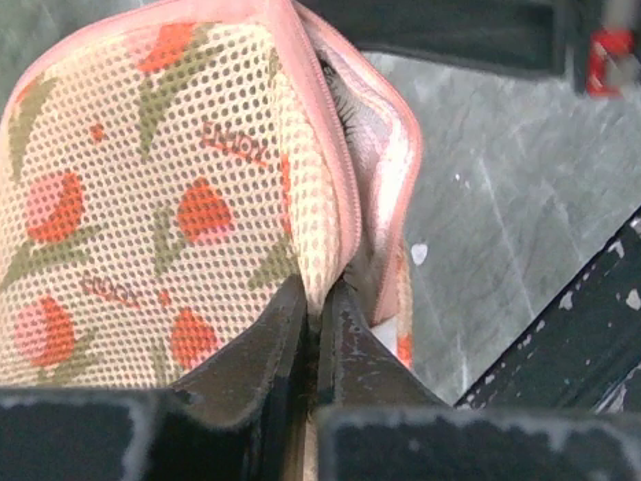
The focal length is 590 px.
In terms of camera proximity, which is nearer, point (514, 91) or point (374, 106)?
point (374, 106)

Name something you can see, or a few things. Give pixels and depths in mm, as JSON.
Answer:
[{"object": "dark slit", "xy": [350, 121], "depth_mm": 138}]

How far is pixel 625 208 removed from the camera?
0.317m

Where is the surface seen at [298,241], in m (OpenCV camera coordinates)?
(-0.005, 0.000, 0.136)

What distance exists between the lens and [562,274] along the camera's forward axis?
31.5 cm

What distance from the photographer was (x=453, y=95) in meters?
0.294

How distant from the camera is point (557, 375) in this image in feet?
1.048

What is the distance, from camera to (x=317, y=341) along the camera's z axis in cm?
10.5

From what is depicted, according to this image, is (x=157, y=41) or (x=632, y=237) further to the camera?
(x=632, y=237)

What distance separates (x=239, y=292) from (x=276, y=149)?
4.1cm

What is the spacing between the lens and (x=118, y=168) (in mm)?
180

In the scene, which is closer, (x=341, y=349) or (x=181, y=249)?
(x=341, y=349)

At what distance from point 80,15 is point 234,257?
0.166 meters

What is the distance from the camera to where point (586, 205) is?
0.313 meters

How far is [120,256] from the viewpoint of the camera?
0.185 m

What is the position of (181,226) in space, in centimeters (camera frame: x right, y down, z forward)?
(-3.9, -0.4, 17.2)

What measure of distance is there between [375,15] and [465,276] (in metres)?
0.177

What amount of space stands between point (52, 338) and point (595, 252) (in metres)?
0.267
